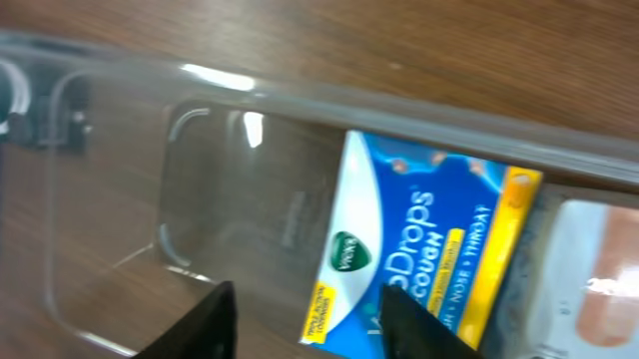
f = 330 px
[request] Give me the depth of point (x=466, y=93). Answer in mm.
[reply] 161
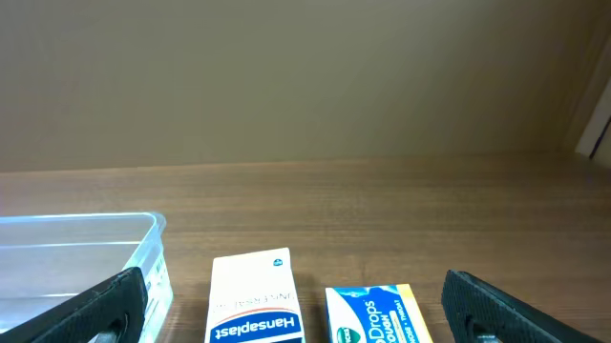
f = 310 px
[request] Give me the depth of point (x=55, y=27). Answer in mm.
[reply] 529
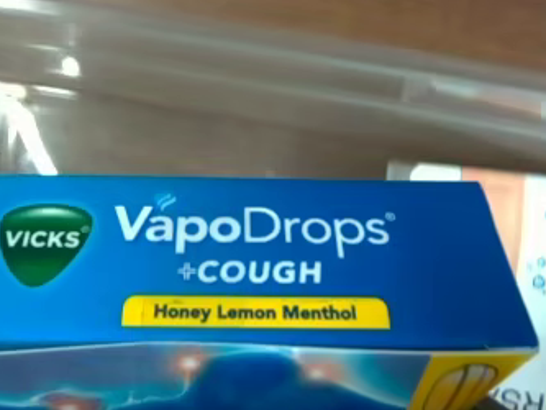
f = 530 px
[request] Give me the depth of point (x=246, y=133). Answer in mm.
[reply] 212
